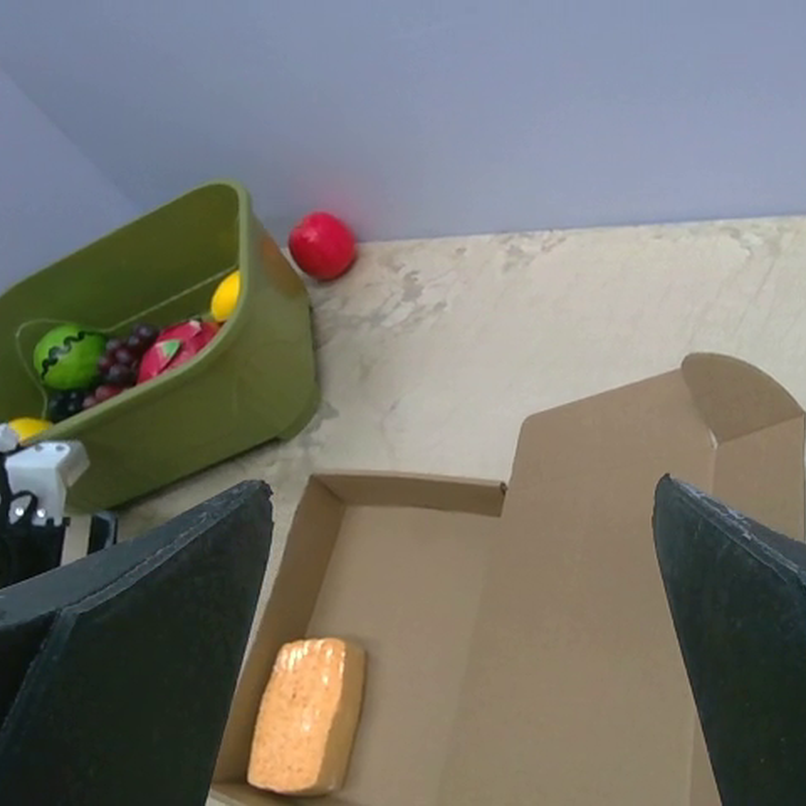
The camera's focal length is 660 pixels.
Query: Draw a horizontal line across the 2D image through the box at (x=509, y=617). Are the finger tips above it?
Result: Yes
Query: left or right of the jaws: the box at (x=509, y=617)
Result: Right
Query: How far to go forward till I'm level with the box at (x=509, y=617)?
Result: 9.4 cm
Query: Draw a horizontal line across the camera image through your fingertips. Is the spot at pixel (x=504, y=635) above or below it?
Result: Below
